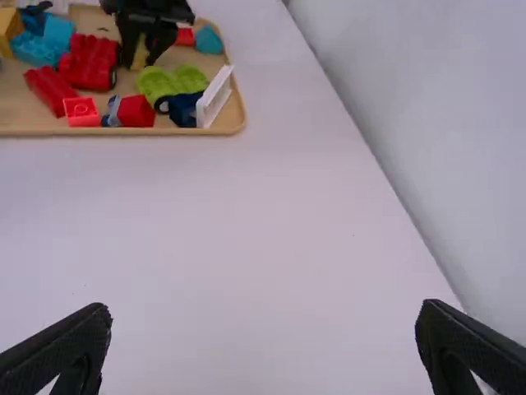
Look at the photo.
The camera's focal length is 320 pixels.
Dragging the tray at (25, 115) to the right in the image: toward the centre or away from the centre? toward the centre
To slide the tray at (25, 115) toward the centre of the photo, which side of it should I push, right or left? left
To centre the vehicle at (88, 67), which direction would be productive to pan, right or left? left
